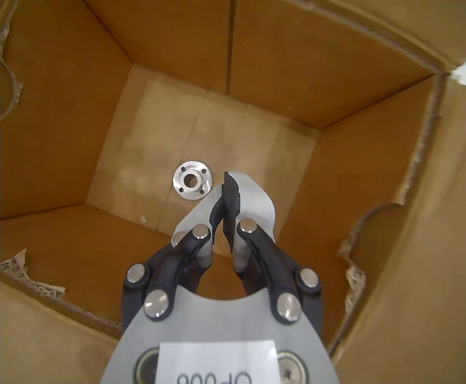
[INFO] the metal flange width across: 55 millimeters
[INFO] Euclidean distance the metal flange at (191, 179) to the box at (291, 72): 171 millimeters
